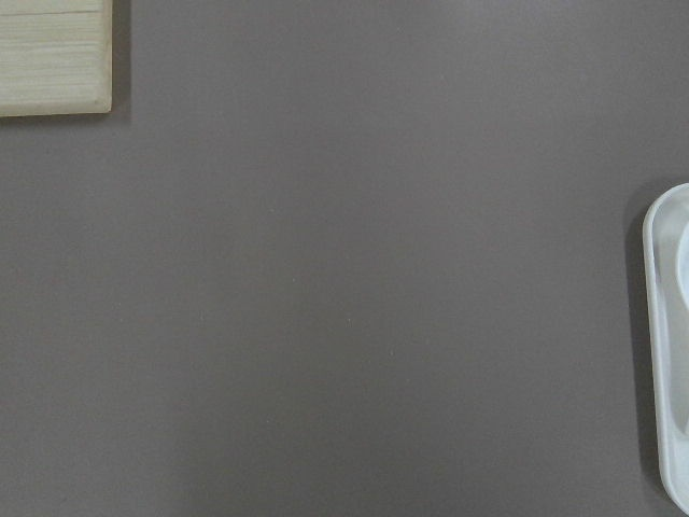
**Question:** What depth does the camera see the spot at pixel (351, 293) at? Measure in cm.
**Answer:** 33.6 cm.

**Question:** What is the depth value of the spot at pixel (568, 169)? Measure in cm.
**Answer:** 34.5 cm.

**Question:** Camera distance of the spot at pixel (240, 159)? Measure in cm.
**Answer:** 34.2 cm.

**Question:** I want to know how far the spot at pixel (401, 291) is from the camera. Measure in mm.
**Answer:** 336 mm.

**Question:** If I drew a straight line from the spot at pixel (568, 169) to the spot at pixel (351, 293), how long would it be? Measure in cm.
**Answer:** 17.3 cm.

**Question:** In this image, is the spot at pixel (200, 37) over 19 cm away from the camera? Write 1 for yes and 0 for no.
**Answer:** 1

